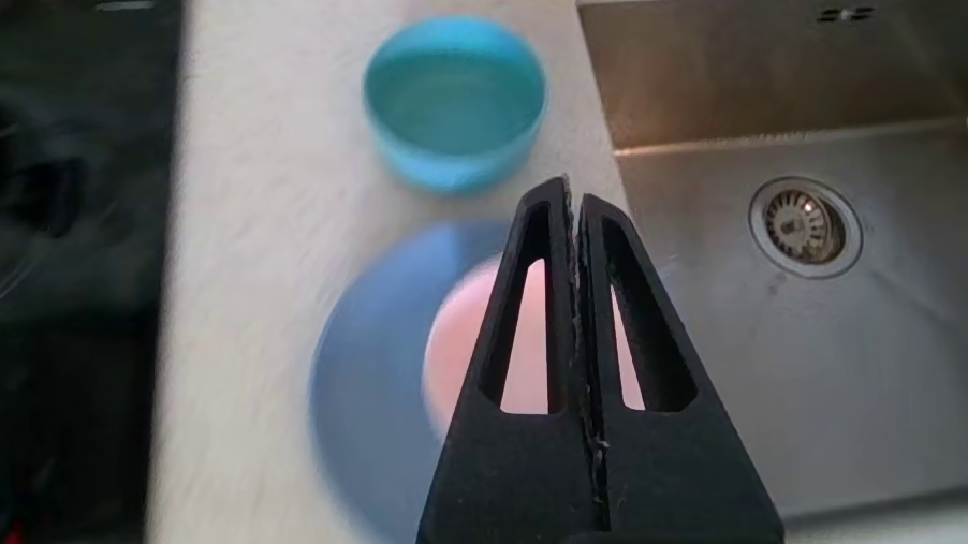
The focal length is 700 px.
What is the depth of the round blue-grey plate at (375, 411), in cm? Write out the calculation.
Actual size ~ 15.5 cm
Edges: (346, 511), (428, 231)
Size in pixels = sqrt((428 - 346)**2 + (511 - 231)**2) = 292 px
Distance from the camera = focal length * actual size / size in pixels = 700 * 15.5 / 292 = 37.2 cm
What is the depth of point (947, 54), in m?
0.687
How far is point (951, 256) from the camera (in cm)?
71.3
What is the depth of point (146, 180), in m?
0.431
